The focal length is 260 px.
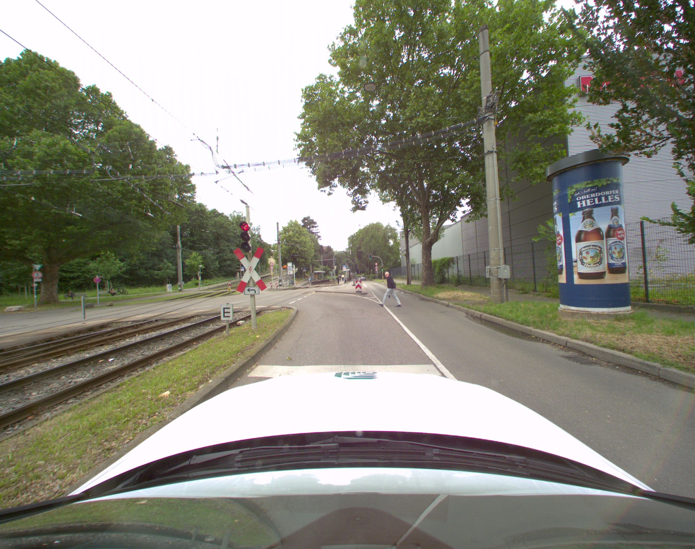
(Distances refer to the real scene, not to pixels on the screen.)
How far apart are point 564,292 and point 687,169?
3832mm

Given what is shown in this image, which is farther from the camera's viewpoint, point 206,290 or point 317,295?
point 206,290

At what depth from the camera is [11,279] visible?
36.4m

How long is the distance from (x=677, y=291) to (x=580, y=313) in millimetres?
4663

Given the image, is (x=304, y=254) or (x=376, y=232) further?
(x=376, y=232)

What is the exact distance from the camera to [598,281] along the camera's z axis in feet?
21.0

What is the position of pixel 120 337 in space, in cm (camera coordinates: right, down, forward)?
(-756, 209, 848)

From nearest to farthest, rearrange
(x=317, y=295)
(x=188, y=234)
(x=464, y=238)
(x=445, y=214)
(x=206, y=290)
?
(x=445, y=214) → (x=317, y=295) → (x=464, y=238) → (x=206, y=290) → (x=188, y=234)

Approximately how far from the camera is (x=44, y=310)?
21613mm

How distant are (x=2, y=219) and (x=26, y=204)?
7.44 feet

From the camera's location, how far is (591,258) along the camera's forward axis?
645 centimetres

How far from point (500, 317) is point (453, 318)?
1.48 metres

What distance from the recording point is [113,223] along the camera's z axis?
2627 cm

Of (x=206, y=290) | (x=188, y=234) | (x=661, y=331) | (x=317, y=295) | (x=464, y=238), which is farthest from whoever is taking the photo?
(x=188, y=234)

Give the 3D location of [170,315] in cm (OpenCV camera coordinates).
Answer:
(-934, 214, 1336)

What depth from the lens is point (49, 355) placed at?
21.2ft

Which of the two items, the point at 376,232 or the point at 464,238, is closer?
the point at 464,238

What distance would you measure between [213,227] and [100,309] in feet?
161

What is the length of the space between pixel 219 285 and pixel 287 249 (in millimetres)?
15653

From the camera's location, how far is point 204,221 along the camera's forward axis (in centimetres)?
5880

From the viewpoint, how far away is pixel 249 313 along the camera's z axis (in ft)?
40.4

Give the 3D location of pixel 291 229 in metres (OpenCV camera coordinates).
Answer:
(-13.71, -9.65, 58.92)

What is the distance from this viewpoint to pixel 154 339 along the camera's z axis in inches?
300
